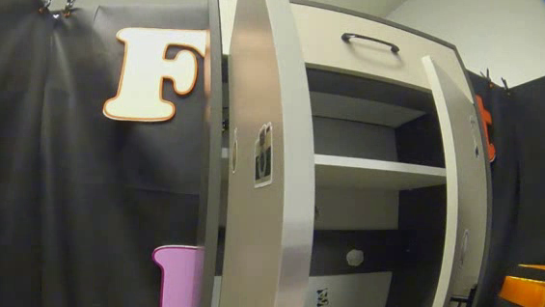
Of the white shelf seen at (375, 173) and the point at (284, 281), the one farther from the camera is the white shelf seen at (375, 173).
Of the point at (242, 78) and the shoe cabinet seen at (370, 52), the one farther from the camera is the shoe cabinet seen at (370, 52).
Of the point at (165, 151) and the point at (218, 150), the one farther from the camera is the point at (165, 151).
